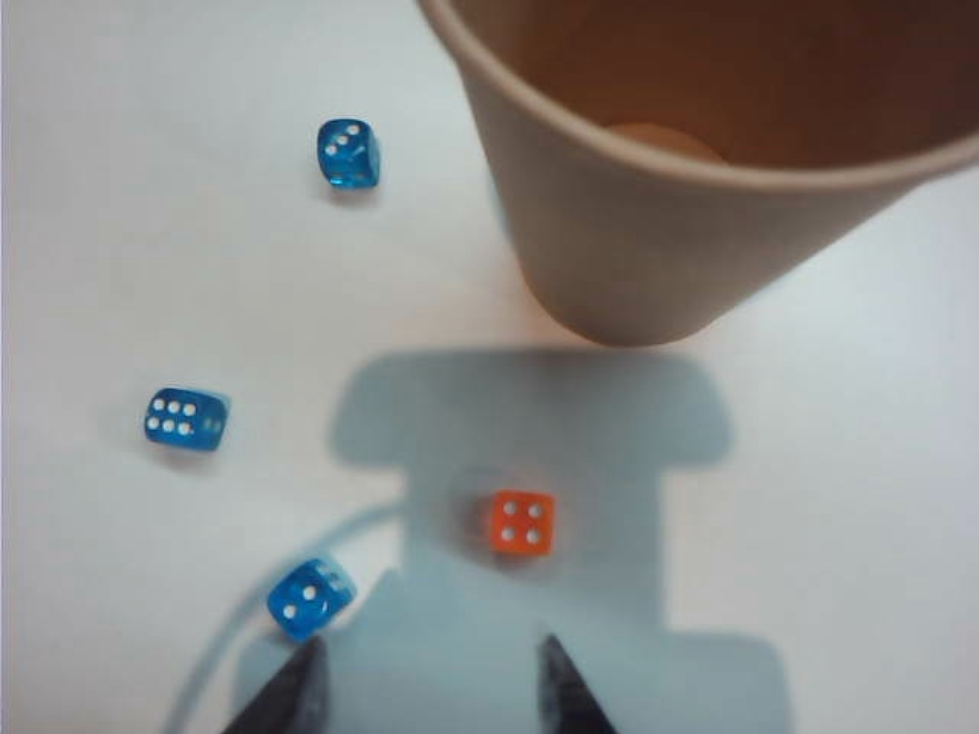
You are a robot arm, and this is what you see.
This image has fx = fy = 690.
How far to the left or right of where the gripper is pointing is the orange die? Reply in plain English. The TCP must translate sideways to align with the orange die, by 0.013 m right.
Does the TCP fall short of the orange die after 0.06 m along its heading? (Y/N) N
